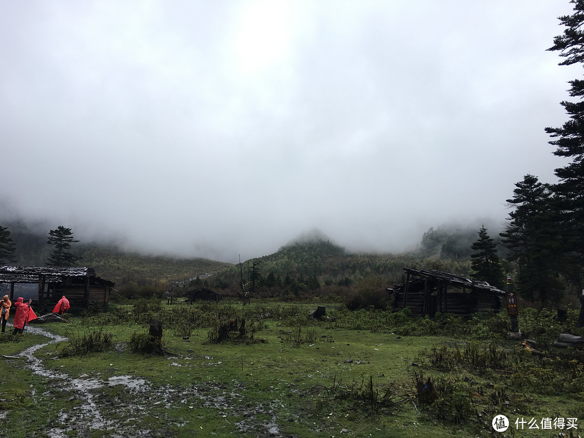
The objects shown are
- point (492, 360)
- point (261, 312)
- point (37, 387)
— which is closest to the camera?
point (37, 387)

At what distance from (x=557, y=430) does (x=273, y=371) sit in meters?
6.80

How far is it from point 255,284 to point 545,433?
3006 inches

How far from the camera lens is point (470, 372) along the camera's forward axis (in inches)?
369

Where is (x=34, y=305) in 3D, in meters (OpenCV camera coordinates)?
(-24.94, 8.35, 30.91)

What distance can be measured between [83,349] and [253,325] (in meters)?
11.3

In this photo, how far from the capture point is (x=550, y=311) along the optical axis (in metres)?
23.3

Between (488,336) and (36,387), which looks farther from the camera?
(488,336)

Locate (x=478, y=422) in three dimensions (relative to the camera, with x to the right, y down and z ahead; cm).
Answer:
(355, 386, 607)

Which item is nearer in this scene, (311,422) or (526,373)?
(311,422)

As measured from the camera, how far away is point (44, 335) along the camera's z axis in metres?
17.1

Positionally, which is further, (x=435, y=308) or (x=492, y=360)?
(x=435, y=308)

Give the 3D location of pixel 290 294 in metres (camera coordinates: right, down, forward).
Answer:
(-0.40, 16.11, 68.19)

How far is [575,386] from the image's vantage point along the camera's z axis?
311 inches

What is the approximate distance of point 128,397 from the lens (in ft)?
24.2

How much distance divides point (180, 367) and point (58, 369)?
3.63m

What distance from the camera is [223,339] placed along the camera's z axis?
49.6ft

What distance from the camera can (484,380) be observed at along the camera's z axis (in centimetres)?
855

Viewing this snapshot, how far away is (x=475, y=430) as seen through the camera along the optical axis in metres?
5.75

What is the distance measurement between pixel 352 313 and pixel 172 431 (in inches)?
985

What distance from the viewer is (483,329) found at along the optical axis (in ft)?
57.6

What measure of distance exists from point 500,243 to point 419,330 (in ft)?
92.4

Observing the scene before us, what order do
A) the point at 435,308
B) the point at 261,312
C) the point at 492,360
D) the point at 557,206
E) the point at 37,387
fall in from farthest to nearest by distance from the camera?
the point at 261,312
the point at 435,308
the point at 557,206
the point at 492,360
the point at 37,387
